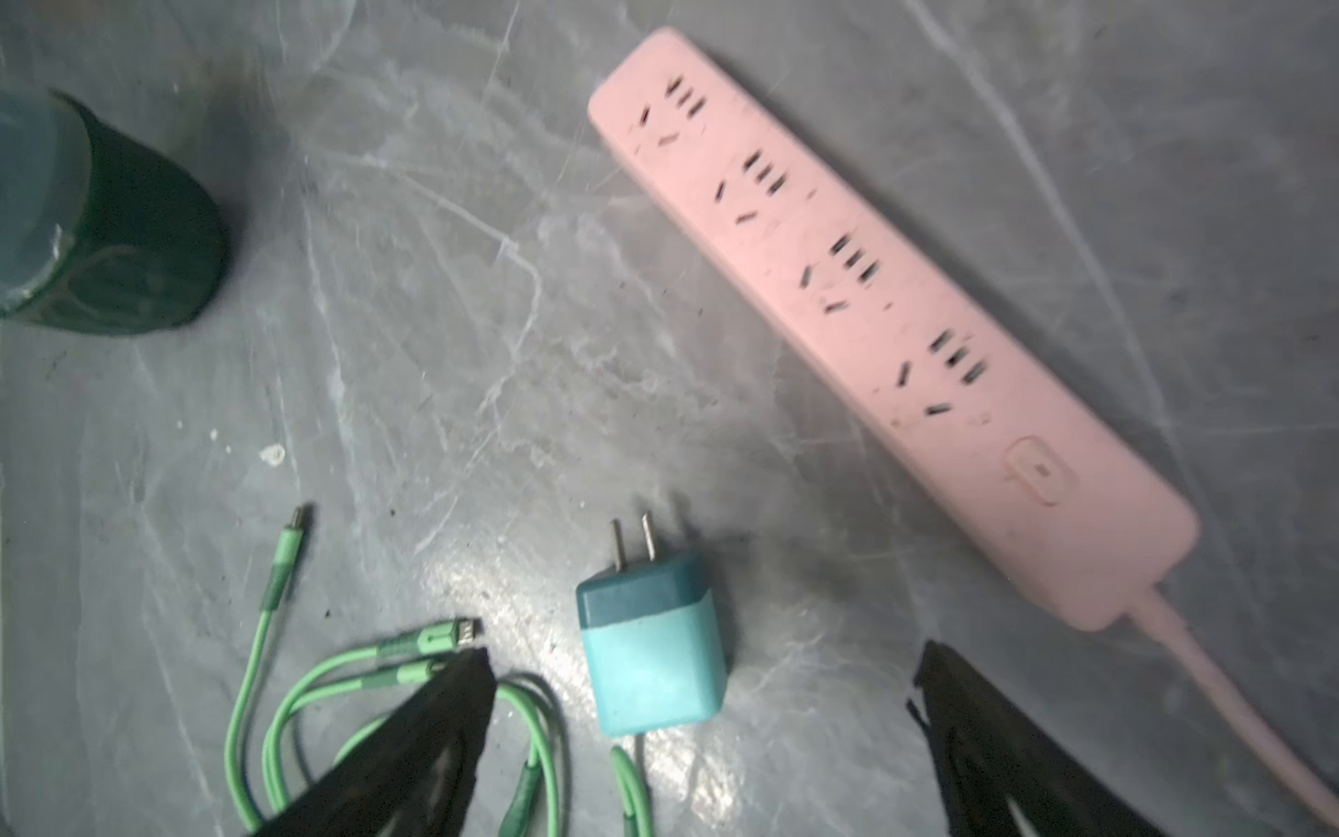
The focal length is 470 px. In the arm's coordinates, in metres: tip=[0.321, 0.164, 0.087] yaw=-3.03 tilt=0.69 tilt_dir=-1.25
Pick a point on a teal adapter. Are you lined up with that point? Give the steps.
Teal adapter: pixel (644, 605)
Where the gripper would land, going straight down: (728, 606)
Gap right in the image ≈ -0.025 m
Gap up in the image ≈ 0.004 m
Image right, in the arm's axes = (cos(yaw), sin(yaw)) = (cos(-3.03), sin(-3.03)) = (-0.994, -0.111)
Image up, in the arm's axes = (-sin(yaw), cos(yaw)) = (0.111, -0.994)
Move = gap right × image right + gap up × image up = -0.025 × (-0.994, -0.111) + 0.004 × (0.111, -0.994) = (0.025, -0.001) m
Goal = tip + move = (0.321, 0.164) + (0.025, -0.001) = (0.346, 0.163) m
Length of the move = √(0.025² + (-0.001)²) = 0.025 m
Lined up (within 0.02 m)? 0.025 ≥ 0.02, so no
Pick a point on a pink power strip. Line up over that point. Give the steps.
Pink power strip: pixel (1053, 495)
Where the gripper would land, going straight down: (728, 606)
Gap right in the image ≈ 0.092 m
Gap up in the image ≈ 0.035 m
Image right, in the arm's axes = (cos(yaw), sin(yaw)) = (cos(-3.03), sin(-3.03)) = (-0.994, -0.111)
Image up, in the arm's axes = (-sin(yaw), cos(yaw)) = (0.111, -0.994)
Move = gap right × image right + gap up × image up = 0.092 × (-0.994, -0.111) + 0.035 × (0.111, -0.994) = (-0.088, -0.045) m
Goal = tip + move = (0.321, 0.164) + (-0.088, -0.045) = (0.233, 0.119) m
Length of the move = √((-0.088)² + (-0.045)²) = 0.099 m
Already lined up (within 0.02 m)? 0.099 ≥ 0.02, so no
